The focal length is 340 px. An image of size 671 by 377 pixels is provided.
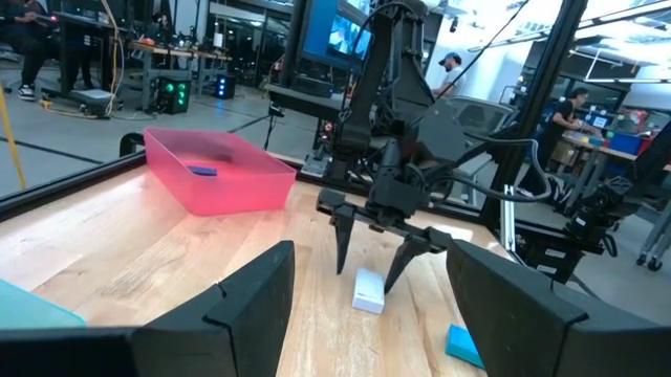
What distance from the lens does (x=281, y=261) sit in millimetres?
89

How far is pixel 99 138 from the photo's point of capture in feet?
10.087

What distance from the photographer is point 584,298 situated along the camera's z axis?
2.61 inches

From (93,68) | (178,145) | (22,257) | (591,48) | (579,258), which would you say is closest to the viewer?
(22,257)

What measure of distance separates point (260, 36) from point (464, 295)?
208.56 inches

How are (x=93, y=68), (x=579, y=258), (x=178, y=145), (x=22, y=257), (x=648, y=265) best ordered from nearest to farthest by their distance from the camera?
(x=22, y=257) → (x=178, y=145) → (x=579, y=258) → (x=648, y=265) → (x=93, y=68)

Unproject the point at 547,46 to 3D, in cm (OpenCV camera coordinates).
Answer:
(41.4, -28.8, 66.5)

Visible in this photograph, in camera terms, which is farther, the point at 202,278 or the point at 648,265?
the point at 648,265

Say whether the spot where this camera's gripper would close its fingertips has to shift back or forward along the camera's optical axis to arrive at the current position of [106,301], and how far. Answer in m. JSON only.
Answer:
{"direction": "forward", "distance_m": 0.205}

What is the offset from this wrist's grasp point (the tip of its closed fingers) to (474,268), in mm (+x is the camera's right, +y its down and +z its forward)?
(26, 1, -21)

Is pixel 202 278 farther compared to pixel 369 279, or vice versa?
pixel 369 279

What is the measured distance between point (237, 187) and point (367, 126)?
32.3cm

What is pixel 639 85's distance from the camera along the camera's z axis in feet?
13.268

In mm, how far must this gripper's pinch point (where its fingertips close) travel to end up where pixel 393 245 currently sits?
470

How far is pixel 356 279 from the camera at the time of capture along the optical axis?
0.421 m

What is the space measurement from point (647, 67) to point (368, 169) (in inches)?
196.88

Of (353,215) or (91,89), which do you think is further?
(91,89)

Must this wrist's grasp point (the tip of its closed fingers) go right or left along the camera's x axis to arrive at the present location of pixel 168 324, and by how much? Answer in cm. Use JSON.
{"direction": "left", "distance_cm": 3.9}

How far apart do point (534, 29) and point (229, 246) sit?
4613mm

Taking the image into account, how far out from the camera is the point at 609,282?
271.8 cm

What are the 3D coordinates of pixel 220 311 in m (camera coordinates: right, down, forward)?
(-0.022, 0.022, 0.063)

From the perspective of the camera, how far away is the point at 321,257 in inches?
18.81

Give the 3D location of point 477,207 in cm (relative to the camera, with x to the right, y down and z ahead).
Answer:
(33.6, 3.8, 81.9)

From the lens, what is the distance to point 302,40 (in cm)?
109.6

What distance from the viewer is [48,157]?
8.088ft

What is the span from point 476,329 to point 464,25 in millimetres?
4971

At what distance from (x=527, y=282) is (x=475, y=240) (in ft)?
2.131
